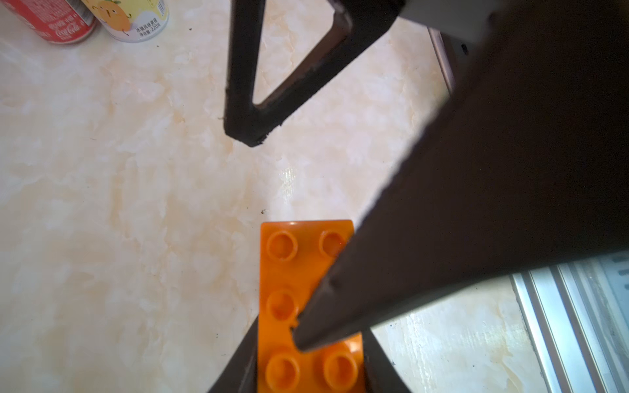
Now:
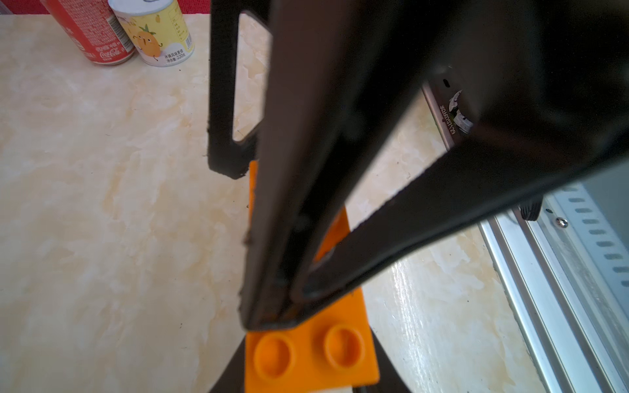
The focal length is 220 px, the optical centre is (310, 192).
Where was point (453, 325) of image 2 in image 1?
[463, 312]
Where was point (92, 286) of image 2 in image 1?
[122, 307]
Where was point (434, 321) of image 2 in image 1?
[447, 309]
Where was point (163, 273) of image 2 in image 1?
[189, 288]
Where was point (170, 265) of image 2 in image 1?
[195, 280]
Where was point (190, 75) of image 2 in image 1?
[171, 53]
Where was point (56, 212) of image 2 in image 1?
[62, 234]
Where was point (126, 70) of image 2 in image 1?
[92, 50]
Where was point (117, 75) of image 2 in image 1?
[83, 58]
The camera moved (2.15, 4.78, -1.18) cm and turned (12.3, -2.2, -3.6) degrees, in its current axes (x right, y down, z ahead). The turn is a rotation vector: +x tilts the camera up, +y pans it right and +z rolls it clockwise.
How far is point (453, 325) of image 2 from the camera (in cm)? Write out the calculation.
Match in image 1: (463, 312)
Lens distortion: small, but non-square pixels can throw off triangulation
Depth by eye ~ 17.7 cm
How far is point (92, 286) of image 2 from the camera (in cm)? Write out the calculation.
Match in image 1: (122, 307)
Lens distortion: small, but non-square pixels can throw off triangulation
Depth by eye ~ 18.4 cm
